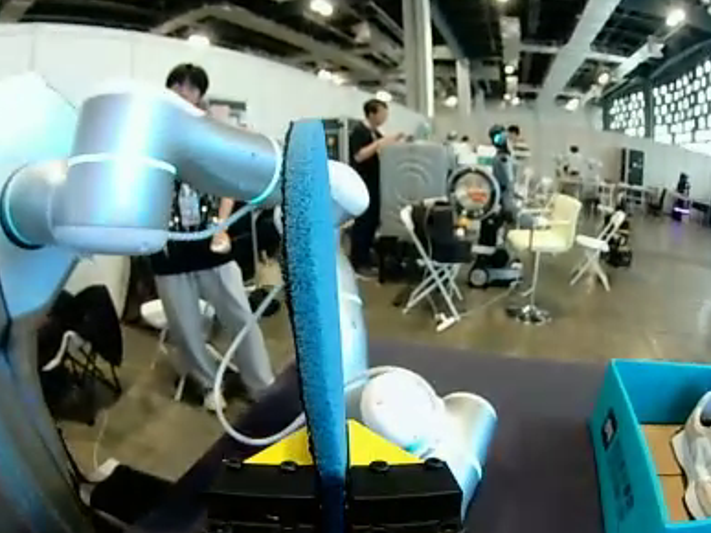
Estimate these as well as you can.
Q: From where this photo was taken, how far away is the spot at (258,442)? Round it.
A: 22 inches.
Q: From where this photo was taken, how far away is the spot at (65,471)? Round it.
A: 23 inches.
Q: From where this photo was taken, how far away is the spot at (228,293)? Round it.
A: 67 inches.
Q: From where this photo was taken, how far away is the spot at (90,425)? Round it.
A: 61 inches.
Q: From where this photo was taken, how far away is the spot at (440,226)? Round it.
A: 105 inches.
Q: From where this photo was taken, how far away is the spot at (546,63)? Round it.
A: 234 inches.
